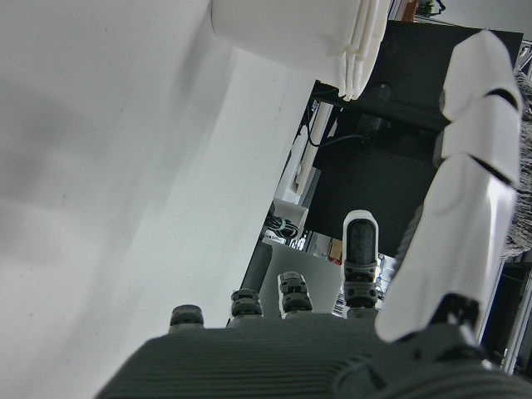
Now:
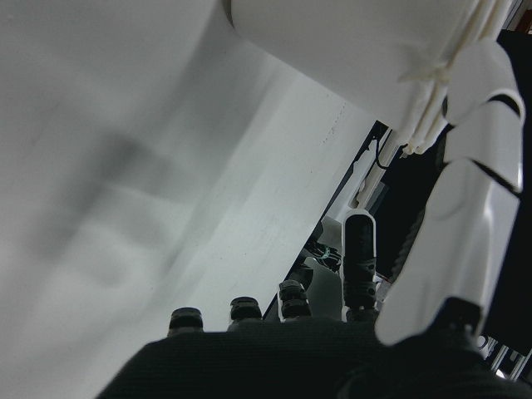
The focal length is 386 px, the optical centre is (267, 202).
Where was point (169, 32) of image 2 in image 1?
[194, 69]
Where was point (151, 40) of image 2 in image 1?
[186, 75]
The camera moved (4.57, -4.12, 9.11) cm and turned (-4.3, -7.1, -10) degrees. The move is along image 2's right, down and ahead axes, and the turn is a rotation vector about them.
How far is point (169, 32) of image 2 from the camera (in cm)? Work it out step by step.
Same point in image 1: (194, 69)
Lens distortion: small
Without the rotation = (194, 69) rotated by (4.3, 7.1, 10) degrees = (268, 31)
Disparity in x = 268 - 169 = 99 px
Pixels from centre = 268 - 267 = 1 px
Depth = (focal length * move right - pixels from centre * move ahead) / disparity = (386 * 4.57 - 1 * 9.11) / 99 = (1764.02 - 9.11) / 99 = 1754.91 / 99 = 17.7 cm
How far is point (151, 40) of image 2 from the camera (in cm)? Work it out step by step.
Same point in image 1: (186, 75)
Lens distortion: small
Without the rotation = (186, 75) rotated by (4.3, 7.1, 10) degrees = (259, 36)
Disparity in x = 259 - 151 = 108 px
Pixels from centre = 259 - 267 = -8 px
Depth = (focal length * move right - pixels from centre * move ahead) / disparity = (386 * 4.57 - (-8) * 9.11) / 108 = (1764.02 - (-72.88)) / 108 = 1836.9 / 108 = 17.0 cm
